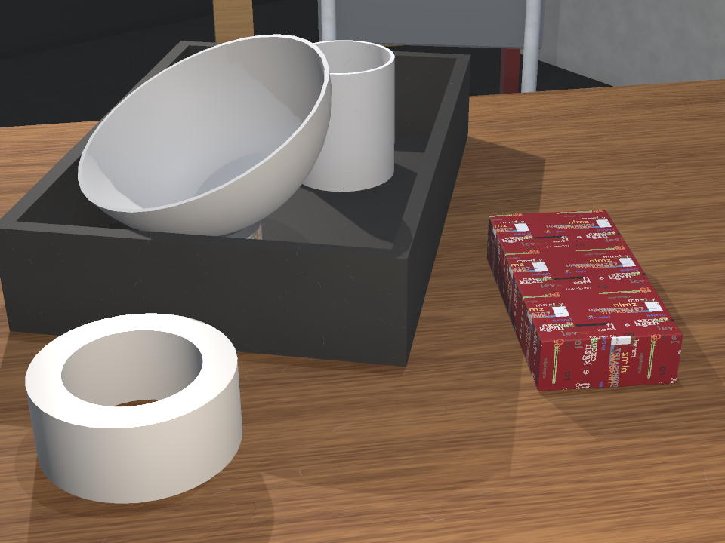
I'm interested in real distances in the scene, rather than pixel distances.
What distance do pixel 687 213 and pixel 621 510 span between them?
0.369 m

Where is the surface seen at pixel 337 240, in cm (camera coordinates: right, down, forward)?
(-1.8, -2.3, 87.6)

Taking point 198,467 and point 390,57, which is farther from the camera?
point 390,57

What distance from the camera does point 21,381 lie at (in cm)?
72.1

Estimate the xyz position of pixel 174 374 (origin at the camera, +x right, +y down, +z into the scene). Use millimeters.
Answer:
(-109, 60, 690)

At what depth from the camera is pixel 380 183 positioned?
962mm

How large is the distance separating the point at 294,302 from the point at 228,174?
0.522 ft

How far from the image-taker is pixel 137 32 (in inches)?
166.73

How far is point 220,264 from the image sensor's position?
2.362 feet

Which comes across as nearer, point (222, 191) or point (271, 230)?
point (222, 191)

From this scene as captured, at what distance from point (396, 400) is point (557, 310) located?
113 mm

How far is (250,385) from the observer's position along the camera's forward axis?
2.345 feet

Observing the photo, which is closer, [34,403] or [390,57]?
[34,403]

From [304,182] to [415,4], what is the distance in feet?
4.327

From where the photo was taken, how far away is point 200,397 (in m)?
0.620

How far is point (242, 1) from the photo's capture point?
8.356ft

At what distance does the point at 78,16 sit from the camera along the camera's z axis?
410.0 cm
